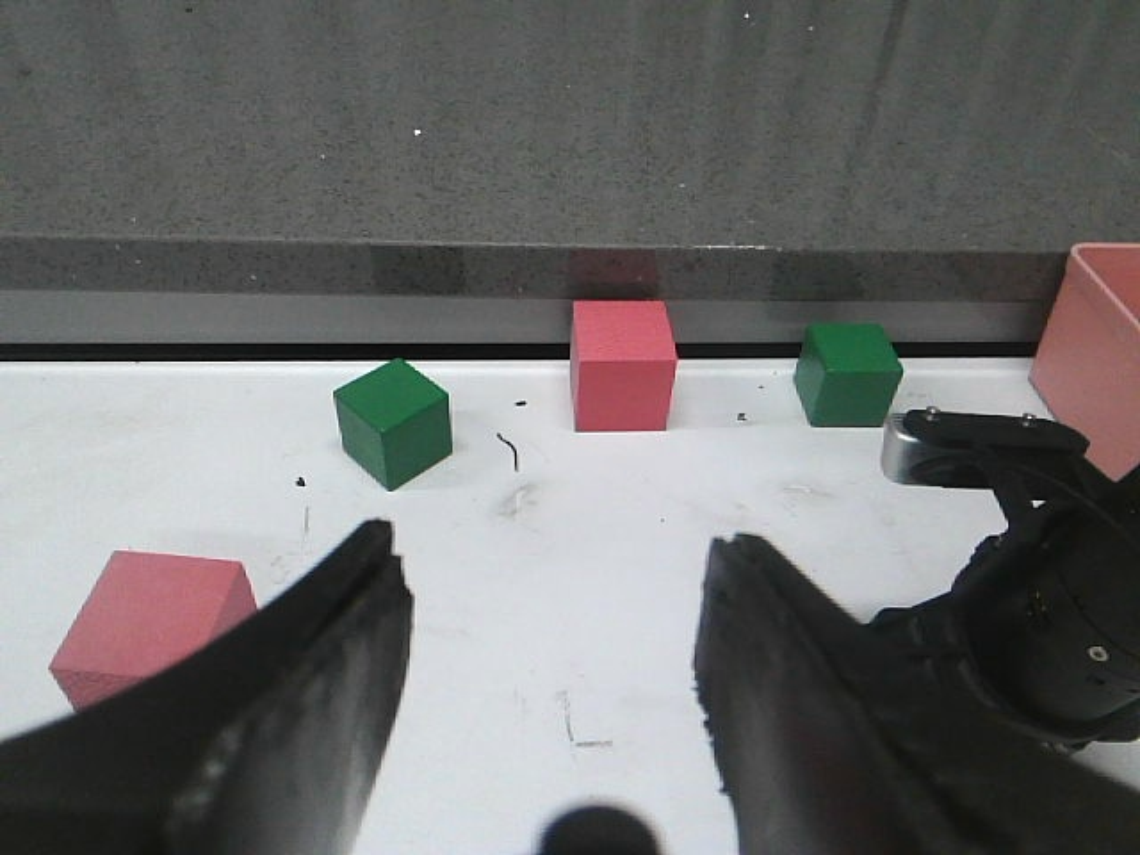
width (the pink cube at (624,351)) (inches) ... 2.5
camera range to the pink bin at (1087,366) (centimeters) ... 53.8
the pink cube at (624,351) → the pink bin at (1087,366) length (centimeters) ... 28.5
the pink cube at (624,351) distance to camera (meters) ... 0.517
